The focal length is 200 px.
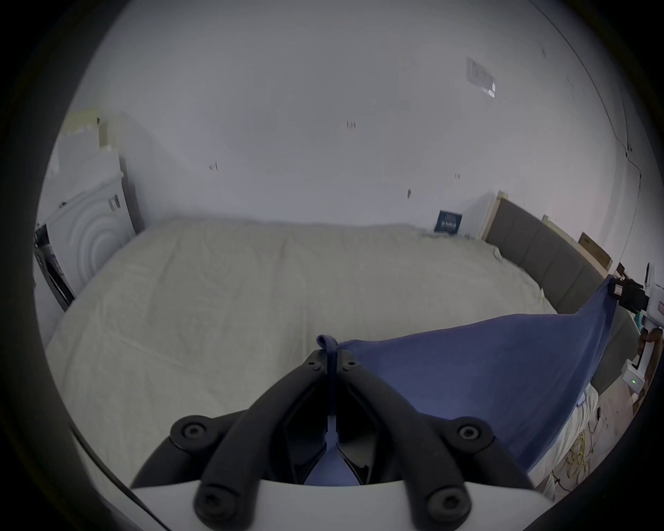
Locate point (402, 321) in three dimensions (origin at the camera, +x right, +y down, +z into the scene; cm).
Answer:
(17.7, 14.1, 46.4)

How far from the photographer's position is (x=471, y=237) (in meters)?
0.981

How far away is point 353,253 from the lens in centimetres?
71.7

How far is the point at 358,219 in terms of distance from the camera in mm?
966

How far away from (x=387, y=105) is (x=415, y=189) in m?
0.440

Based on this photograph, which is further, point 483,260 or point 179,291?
point 483,260

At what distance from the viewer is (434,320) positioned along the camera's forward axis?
0.467 metres

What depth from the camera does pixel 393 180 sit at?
865 mm

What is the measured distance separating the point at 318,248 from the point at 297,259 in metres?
0.109

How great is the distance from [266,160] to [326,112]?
0.340m

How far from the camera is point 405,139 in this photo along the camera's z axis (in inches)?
29.41

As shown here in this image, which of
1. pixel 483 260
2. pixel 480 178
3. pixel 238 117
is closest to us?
pixel 238 117

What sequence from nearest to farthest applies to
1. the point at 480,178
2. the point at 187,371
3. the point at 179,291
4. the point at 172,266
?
the point at 187,371
the point at 179,291
the point at 172,266
the point at 480,178

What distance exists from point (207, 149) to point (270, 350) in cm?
91.8

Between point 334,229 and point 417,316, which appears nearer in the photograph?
point 417,316

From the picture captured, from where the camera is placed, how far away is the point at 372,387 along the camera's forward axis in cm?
7.1

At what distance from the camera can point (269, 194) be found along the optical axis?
2.824ft

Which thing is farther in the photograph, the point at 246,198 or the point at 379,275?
the point at 246,198

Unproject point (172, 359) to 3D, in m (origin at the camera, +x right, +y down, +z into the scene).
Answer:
(-0.354, 0.207, 0.304)

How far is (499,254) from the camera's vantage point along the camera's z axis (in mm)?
762

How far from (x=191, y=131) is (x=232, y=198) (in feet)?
1.389

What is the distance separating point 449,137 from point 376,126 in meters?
0.391

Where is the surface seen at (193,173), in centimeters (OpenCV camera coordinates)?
(-69.4, -46.5, 74.8)
